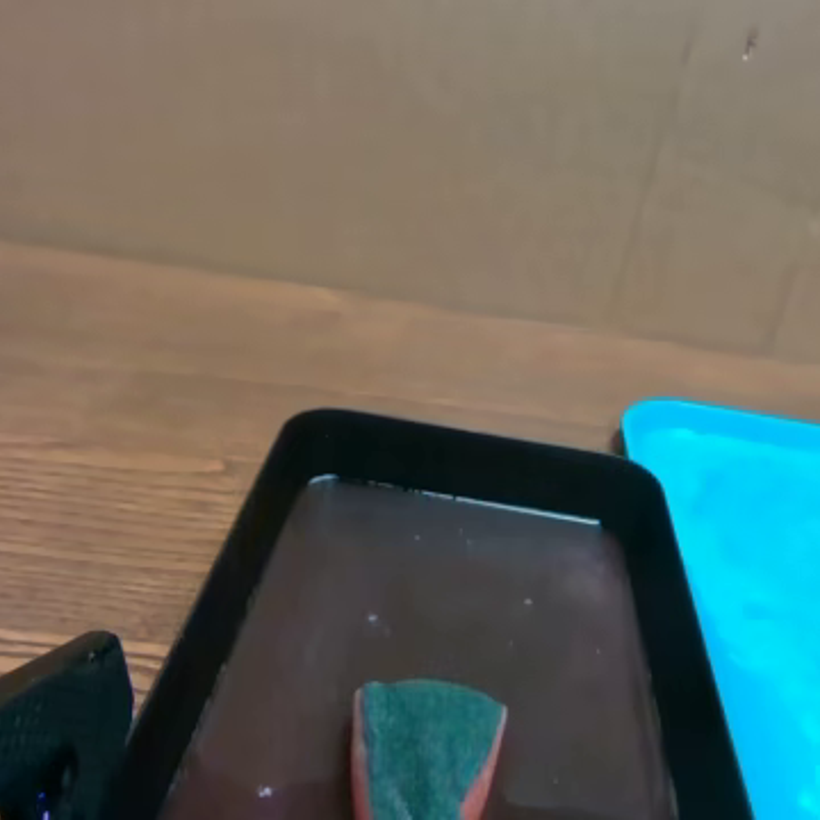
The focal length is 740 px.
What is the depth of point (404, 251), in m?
0.592
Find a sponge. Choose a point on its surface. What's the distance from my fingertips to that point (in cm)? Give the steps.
Where the fingertips would meet: pixel (483, 673), depth ≈ 9.5 cm
Sponge: pixel (429, 725), depth ≈ 24.4 cm
Ahead = object depth - fingertip depth = 24.4 - 9.5 = 14.9 cm
Right of the fingertips ≈ -1.9 cm
Down from the fingertips ≈ 7.0 cm
Distance = √(ahead² + right² + down²) = √(14.9² + (-1.9)² + 7.0²) = 16.6 cm
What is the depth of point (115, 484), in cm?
35.7
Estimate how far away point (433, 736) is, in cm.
24.2
